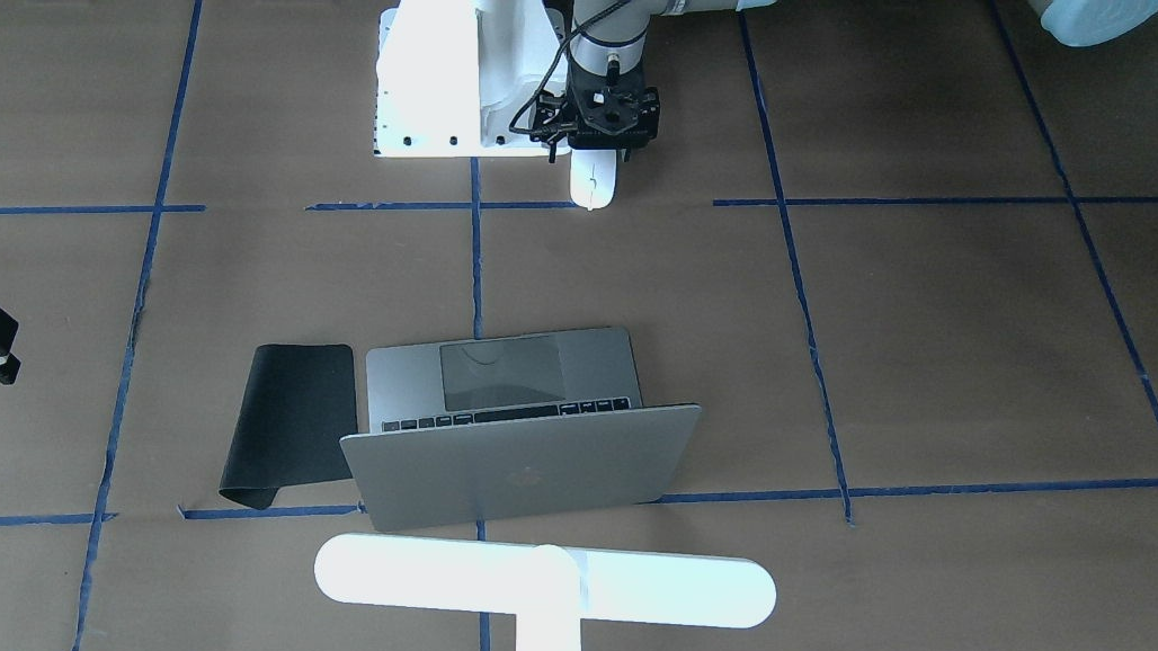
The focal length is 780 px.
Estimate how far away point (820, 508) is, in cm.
85.1
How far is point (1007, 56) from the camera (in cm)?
115.0
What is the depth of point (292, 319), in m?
0.921
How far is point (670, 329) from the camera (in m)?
0.934
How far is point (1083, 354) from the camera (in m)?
0.947
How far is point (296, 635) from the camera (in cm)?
77.5
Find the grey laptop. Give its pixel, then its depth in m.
(510, 430), 0.653 m
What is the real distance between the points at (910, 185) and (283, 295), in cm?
83.3
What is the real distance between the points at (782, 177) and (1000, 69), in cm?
41.0
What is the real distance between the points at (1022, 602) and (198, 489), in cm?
87.6
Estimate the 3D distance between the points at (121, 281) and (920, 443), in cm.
95.4
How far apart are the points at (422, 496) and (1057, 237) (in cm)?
89.3
